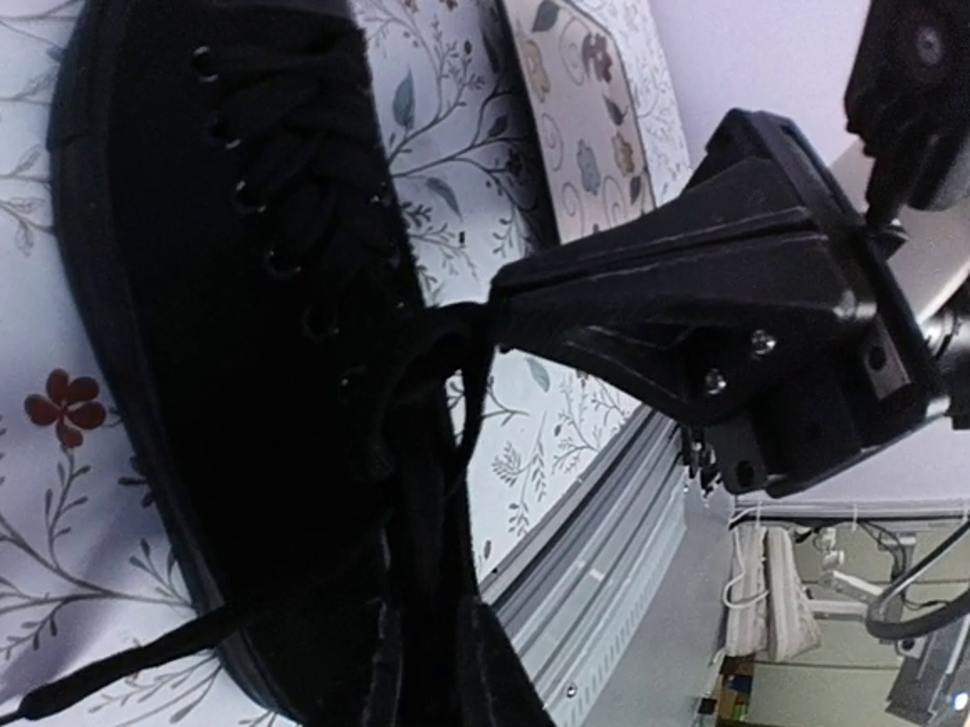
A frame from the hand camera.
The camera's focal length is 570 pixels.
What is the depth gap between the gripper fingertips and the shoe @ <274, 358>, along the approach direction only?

approximately 42 millimeters

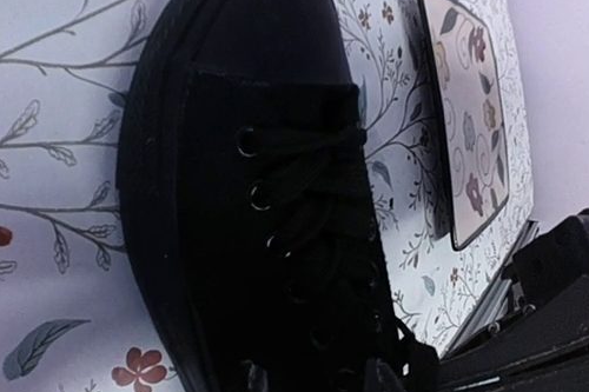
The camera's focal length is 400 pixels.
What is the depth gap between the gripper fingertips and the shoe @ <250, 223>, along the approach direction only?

approximately 34 millimeters

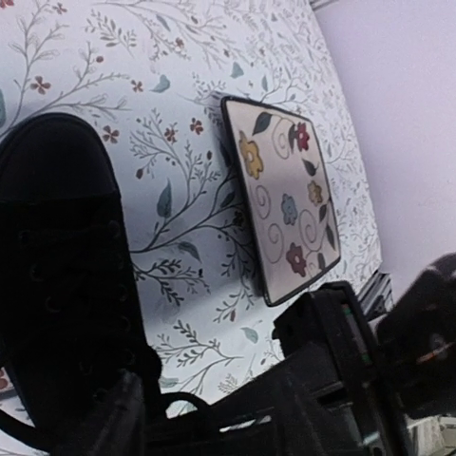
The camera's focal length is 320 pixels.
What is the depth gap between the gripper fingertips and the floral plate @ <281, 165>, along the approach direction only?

approximately 300 millimeters

